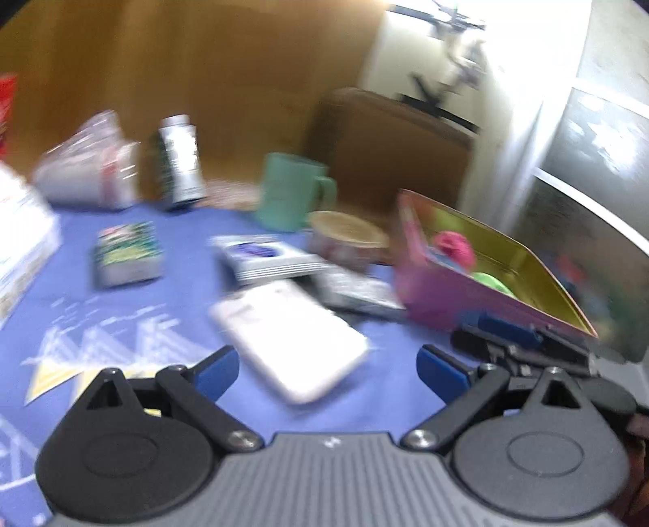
Give the depth of point <82, 190> relative to the camera. (Unit: inches) No need to be exact. Don't use digits.
eleven inches
In this image, is point <439, 63> over 40 inches away from the camera? True or false?
false
Point <235, 411> vs point <332, 116>: is the first one nearer the camera? True or false?
true
what is distance of point <306, 296> to the camera
(Unit: inches) No need to be exact. Don't use digits.
ten inches
Range to point <344, 62>, in inches? No need to be exact. Don't use digits.
sixteen inches
